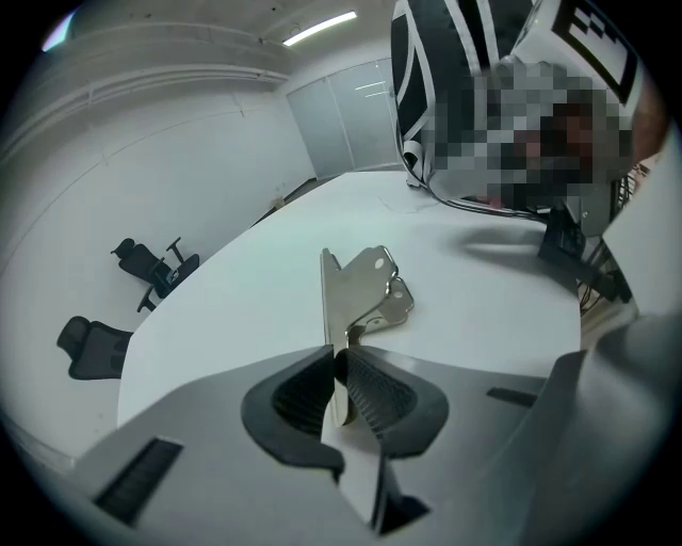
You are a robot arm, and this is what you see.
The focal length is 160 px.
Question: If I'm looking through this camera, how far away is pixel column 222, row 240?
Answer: about 2.20 meters

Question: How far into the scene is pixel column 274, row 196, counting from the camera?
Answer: about 3.15 meters

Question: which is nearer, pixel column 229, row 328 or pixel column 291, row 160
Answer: pixel column 229, row 328

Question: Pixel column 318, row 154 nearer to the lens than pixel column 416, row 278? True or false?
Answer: false

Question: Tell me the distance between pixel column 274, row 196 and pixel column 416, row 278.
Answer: about 3.71 meters

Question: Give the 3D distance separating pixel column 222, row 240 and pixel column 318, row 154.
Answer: about 3.23 meters

